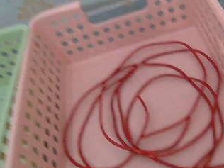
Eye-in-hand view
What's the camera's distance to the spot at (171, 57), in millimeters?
350 mm
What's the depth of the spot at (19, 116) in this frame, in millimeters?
262 mm
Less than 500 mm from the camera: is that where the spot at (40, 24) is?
yes
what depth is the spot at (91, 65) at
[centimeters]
39.1 cm
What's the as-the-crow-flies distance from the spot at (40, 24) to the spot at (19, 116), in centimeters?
14.1 cm
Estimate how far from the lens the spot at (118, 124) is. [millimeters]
313 mm
